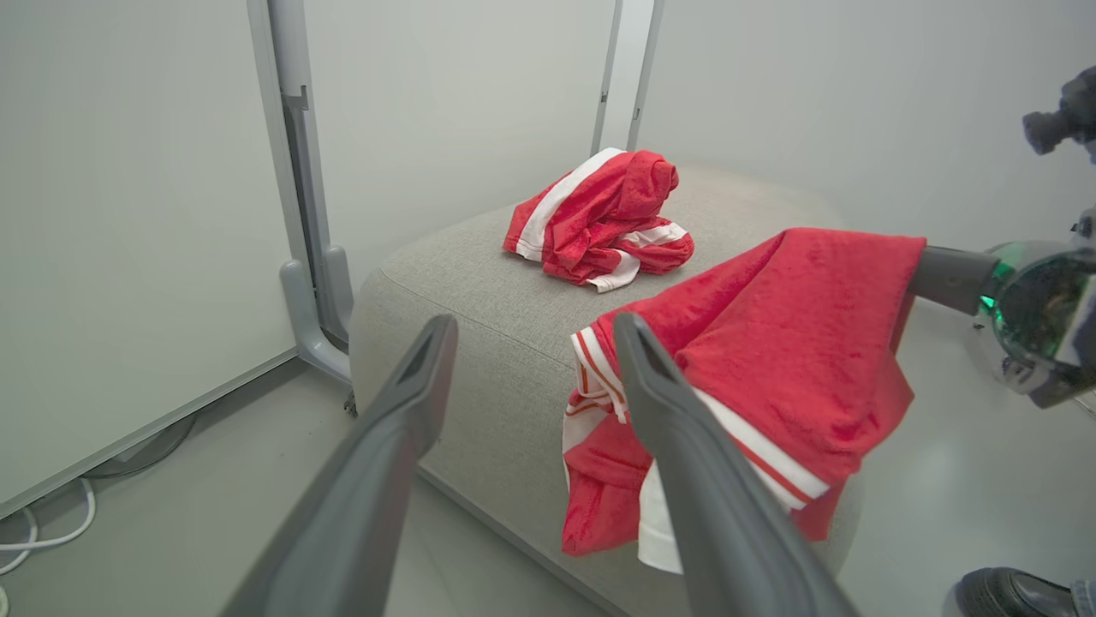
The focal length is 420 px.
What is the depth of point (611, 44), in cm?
138.9
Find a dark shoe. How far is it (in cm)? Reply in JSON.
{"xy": [998, 592], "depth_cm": 50.6}
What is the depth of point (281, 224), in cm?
65.3
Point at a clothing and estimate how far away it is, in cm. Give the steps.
Position in the image: (592, 230)
Endpoints: (509, 251), (663, 202)
Span in pixels = sqrt((663 - 509)^2 + (251 - 202)^2) = 162 px
True span ≈ 17.6 cm
Depth = focal length * true span / span in pixels = 420 * 17.6 / 162 = 45.6 cm
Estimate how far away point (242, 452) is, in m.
0.64
